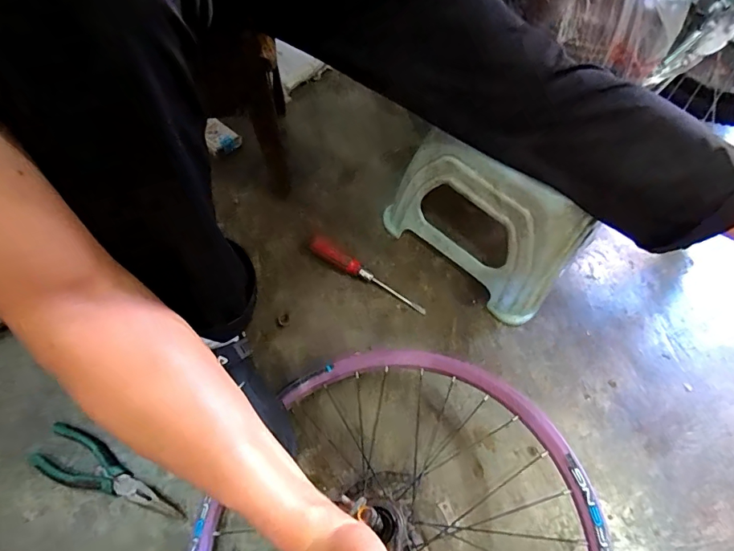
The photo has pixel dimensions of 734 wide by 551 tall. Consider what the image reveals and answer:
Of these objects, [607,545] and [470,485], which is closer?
[607,545]

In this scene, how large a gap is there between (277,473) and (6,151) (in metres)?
0.249

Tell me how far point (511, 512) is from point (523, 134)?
0.448 m

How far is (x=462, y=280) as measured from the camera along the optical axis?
2.275ft

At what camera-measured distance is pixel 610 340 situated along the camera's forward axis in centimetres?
67.2

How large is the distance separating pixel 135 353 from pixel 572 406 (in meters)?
0.553

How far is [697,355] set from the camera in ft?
2.177

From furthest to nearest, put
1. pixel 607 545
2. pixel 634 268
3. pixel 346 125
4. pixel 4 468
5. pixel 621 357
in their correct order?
pixel 346 125 > pixel 634 268 > pixel 621 357 > pixel 4 468 > pixel 607 545

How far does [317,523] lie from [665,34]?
742mm

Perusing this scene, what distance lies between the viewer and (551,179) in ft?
1.648

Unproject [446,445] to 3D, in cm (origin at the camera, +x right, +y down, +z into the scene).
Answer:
(10.2, 21.9, 57.5)

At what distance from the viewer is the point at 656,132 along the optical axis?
1.525ft

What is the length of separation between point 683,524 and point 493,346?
30.7 cm

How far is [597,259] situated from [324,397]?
19.59 inches

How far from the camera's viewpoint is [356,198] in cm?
76.3

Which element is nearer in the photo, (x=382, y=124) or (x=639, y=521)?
(x=639, y=521)

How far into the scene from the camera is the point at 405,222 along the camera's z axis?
694 millimetres

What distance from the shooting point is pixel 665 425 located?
0.612m

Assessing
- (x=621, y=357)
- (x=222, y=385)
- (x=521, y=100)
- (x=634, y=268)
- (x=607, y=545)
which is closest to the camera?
(x=222, y=385)

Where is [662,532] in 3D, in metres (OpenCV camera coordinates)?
(0.359, 0.312, 0.544)

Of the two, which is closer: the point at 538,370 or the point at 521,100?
the point at 521,100

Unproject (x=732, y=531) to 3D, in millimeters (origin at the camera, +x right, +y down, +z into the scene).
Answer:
(451, 315, 551)

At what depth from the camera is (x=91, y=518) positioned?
513 mm
